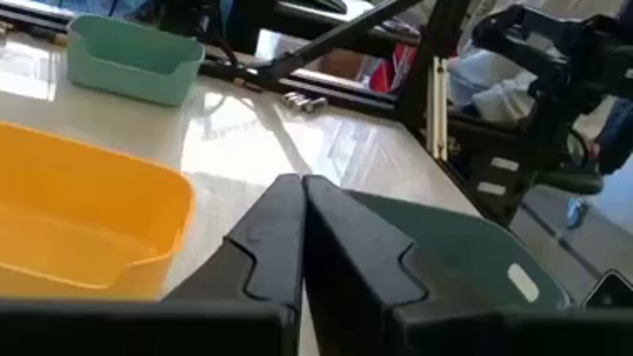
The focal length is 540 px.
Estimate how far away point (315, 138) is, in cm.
65.0
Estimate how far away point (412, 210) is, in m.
0.409
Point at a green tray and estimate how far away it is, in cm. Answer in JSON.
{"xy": [160, 59], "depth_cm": 68.9}
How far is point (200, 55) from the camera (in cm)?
63.8
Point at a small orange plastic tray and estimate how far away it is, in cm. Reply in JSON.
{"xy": [42, 217], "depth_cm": 35.9}
